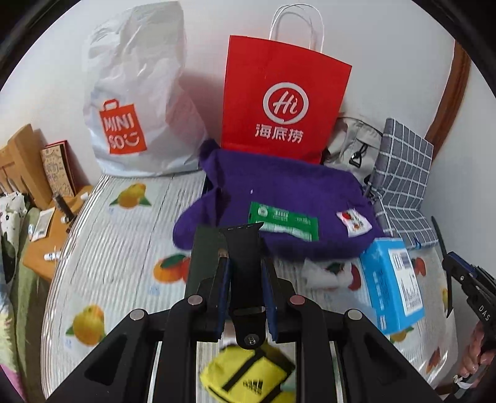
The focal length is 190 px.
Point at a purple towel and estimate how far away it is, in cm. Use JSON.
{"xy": [241, 178], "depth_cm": 37.5}
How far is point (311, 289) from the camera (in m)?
0.254
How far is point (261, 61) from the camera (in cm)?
24.1
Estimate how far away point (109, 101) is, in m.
0.194
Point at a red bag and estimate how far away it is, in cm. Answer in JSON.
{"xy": [285, 93], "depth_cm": 28.5}
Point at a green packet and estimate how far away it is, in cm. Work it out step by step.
Location: (278, 220)
Edge pixels: (249, 214), (318, 231)
Size in the image = sqrt((318 - 249)**2 + (231 - 214)**2) = 71 px
True size ~ 12.3 cm
Depth = focal length * true size / size in the image = 190 * 12.3 / 71 = 32.9 cm
